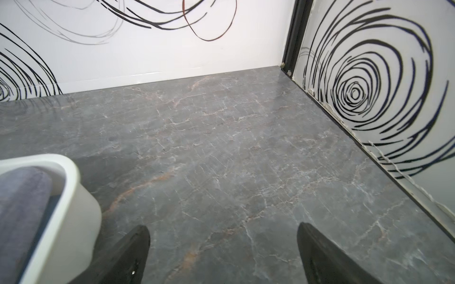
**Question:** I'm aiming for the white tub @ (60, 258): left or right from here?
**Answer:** left

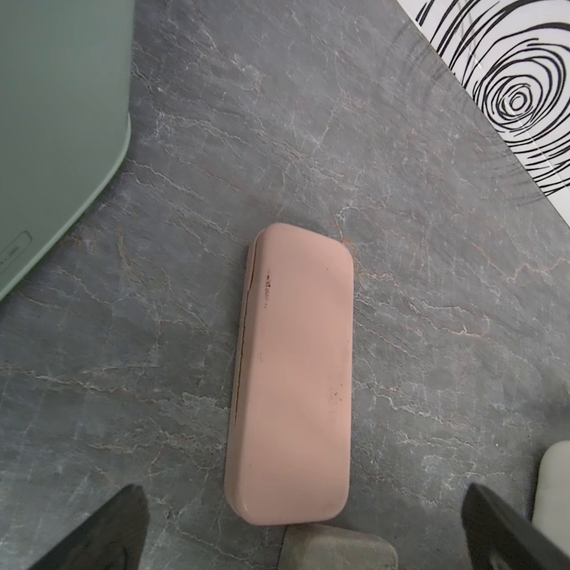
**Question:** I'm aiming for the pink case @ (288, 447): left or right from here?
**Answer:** left

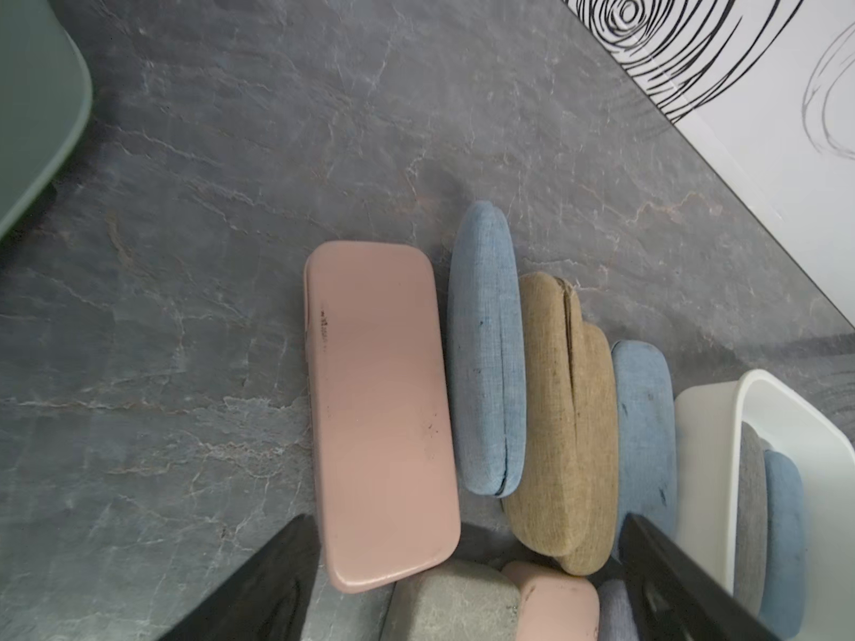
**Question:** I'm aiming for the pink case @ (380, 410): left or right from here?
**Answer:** left

